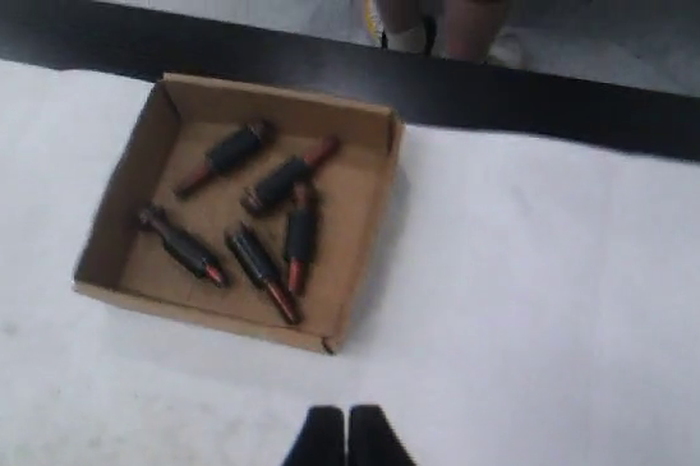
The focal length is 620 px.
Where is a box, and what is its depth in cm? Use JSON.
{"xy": [198, 313], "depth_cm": 34.9}
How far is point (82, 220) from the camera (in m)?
0.42
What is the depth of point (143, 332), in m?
0.39
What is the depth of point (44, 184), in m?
0.43
